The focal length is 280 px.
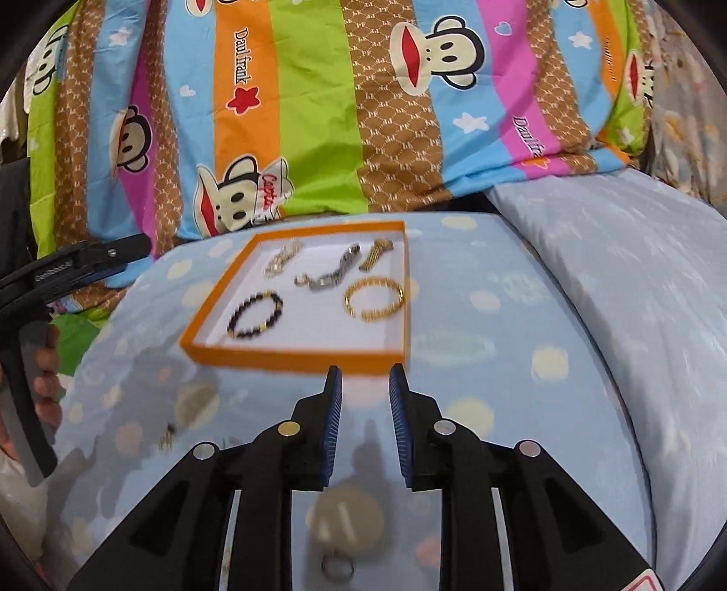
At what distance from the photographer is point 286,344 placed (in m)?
0.250

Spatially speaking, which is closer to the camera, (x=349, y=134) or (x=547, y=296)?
(x=547, y=296)

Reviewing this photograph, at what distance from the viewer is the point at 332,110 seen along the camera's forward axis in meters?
0.411

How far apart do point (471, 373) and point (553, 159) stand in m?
0.474

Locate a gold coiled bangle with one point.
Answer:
[374, 298]

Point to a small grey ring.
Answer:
(338, 568)

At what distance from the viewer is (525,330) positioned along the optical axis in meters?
0.222

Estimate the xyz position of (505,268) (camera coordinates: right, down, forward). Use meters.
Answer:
(0.158, -0.043, 0.290)

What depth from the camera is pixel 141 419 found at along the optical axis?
19.6 centimetres

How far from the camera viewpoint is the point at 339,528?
0.130m

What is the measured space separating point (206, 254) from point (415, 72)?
510mm

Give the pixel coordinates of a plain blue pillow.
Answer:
(636, 272)

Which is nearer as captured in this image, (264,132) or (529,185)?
(529,185)

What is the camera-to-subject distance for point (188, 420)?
196 millimetres

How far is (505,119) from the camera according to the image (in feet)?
1.280

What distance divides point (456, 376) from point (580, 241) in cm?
23.0

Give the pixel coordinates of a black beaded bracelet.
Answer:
(254,314)

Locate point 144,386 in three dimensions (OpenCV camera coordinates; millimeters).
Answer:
(-240, 87, 227)

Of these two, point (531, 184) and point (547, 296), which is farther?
point (531, 184)

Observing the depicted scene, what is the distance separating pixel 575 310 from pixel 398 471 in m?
0.228

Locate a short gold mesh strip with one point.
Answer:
(375,254)

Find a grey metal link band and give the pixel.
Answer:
[336,276]

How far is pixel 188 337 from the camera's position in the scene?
234mm
